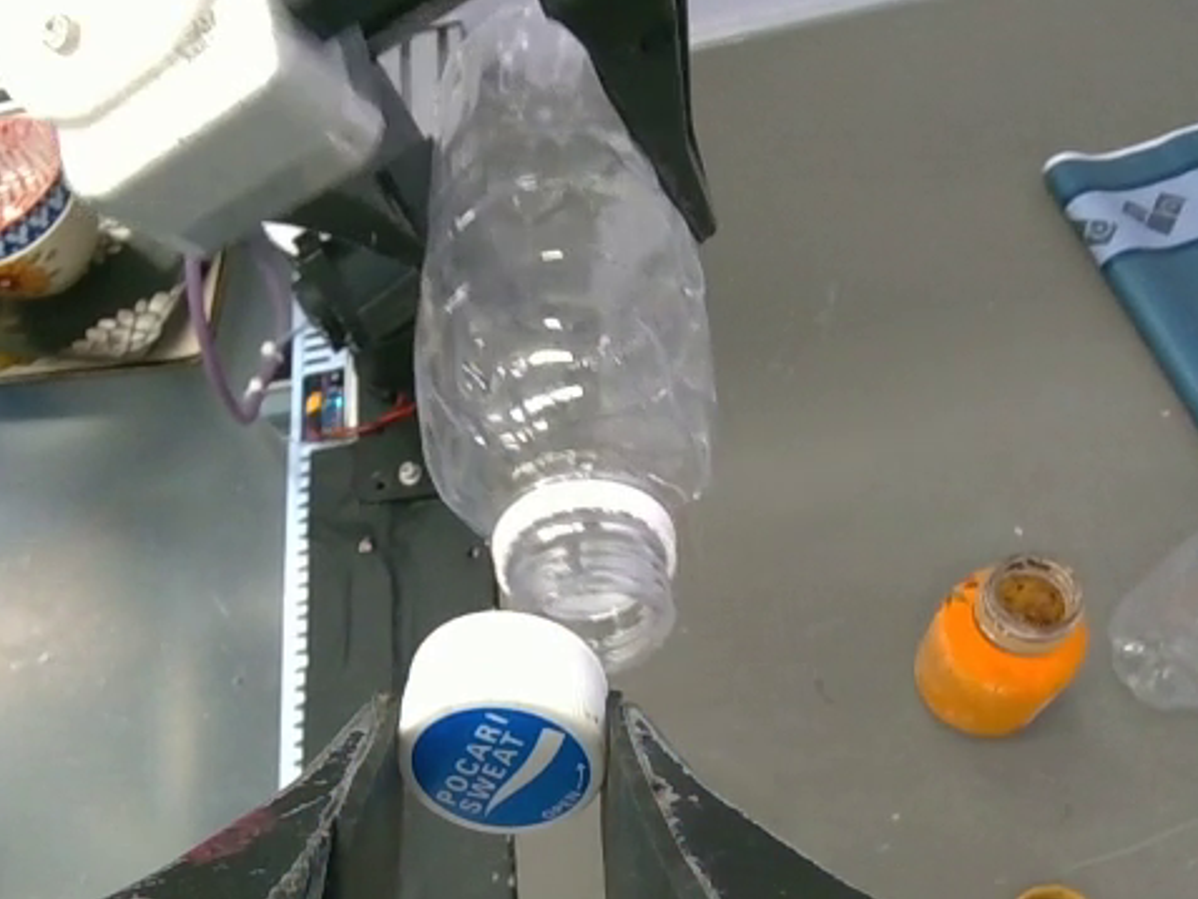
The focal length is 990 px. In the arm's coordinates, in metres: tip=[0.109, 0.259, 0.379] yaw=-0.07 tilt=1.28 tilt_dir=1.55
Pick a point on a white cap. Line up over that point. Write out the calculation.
White cap: pixel (501, 714)
Where the gripper would land: (507, 724)
Error right in the image ≈ 0.003 m
Error up in the image ≈ -0.004 m
Image right, in the arm's axes = (cos(yaw), sin(yaw)) = (cos(-0.07), sin(-0.07)) = (0.998, -0.070)
Image up, in the arm's axes = (-sin(yaw), cos(yaw)) = (0.070, 0.998)
Move = error right × image right + error up × image up = 0.003 × (0.998, -0.070) + (-0.004) × (0.070, 0.998) = (0.003, -0.004) m
Goal = tip + move = (0.109, 0.259) + (0.003, -0.004) = (0.112, 0.255) m
Length of the move = √(0.003² + (-0.004)²) = 0.005 m
Lined up to begin with (within 0.02 m)? 0.005 < 0.02, so yes
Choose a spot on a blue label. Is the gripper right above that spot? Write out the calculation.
Blue label: pixel (501, 769)
Where the gripper would land: (507, 724)
Error right in the image ≈ 0.002 m
Error up in the image ≈ -0.010 m
Image right, in the arm's axes = (cos(yaw), sin(yaw)) = (cos(-0.07), sin(-0.07)) = (0.998, -0.070)
Image up, in the arm's axes = (-sin(yaw), cos(yaw)) = (0.070, 0.998)
Move = error right × image right + error up × image up = 0.002 × (0.998, -0.070) + (-0.010) × (0.070, 0.998) = (0.001, -0.010) m
Goal = tip + move = (0.109, 0.259) + (0.001, -0.010) = (0.110, 0.249) m
Length of the move = √(0.001² + (-0.010)²) = 0.010 m
Lined up (within 0.02 m)? 0.010 < 0.02, so yes
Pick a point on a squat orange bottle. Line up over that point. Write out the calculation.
Squat orange bottle: pixel (1003, 644)
Where the gripper would land: (507, 724)
Error right in the image ≈ 0.160 m
Error up in the image ≈ 0.101 m
Image right, in the arm's axes = (cos(yaw), sin(yaw)) = (cos(-0.07), sin(-0.07)) = (0.998, -0.070)
Image up, in the arm's axes = (-sin(yaw), cos(yaw)) = (0.070, 0.998)
Move = error right × image right + error up × image up = 0.160 × (0.998, -0.070) + 0.101 × (0.070, 0.998) = (0.167, 0.090) m
Goal = tip + move = (0.109, 0.259) + (0.167, 0.090) = (0.276, 0.349) m
Length of the move = √(0.167² + 0.090²) = 0.190 m
Lined up to begin with (within 0.02 m)? 0.190 ≥ 0.02, so no
